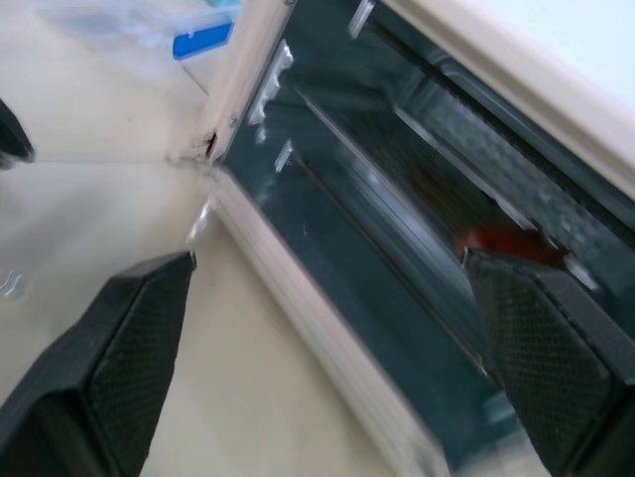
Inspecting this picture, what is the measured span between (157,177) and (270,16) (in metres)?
0.168

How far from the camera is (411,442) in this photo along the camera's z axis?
0.746 ft

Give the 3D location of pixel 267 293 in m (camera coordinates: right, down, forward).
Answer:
(-0.034, 0.042, 0.297)

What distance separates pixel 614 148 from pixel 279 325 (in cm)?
21.5

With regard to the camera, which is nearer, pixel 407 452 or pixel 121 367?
pixel 121 367

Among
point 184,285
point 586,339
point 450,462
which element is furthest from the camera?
point 450,462

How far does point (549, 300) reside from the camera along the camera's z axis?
69mm

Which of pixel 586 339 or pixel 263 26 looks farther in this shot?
pixel 263 26

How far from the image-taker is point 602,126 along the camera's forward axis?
136 millimetres

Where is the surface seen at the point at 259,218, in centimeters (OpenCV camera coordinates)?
(-3.8, -1.4, 28.0)

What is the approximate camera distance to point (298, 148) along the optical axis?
0.336 meters

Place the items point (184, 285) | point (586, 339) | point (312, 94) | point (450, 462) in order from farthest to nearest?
point (312, 94), point (450, 462), point (184, 285), point (586, 339)

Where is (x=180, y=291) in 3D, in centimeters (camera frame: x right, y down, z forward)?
(-3.1, 1.2, 9.1)

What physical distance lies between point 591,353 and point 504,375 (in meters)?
0.027

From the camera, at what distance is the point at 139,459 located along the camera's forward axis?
7.1 centimetres

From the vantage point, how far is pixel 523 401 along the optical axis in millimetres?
77

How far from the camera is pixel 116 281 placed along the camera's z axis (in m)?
0.075

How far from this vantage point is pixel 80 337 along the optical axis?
0.062 metres

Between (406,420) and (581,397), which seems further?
(406,420)

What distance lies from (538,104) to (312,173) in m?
0.228

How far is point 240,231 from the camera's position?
0.288 metres

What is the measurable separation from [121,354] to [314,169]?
309 millimetres

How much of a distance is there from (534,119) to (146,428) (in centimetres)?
16.9
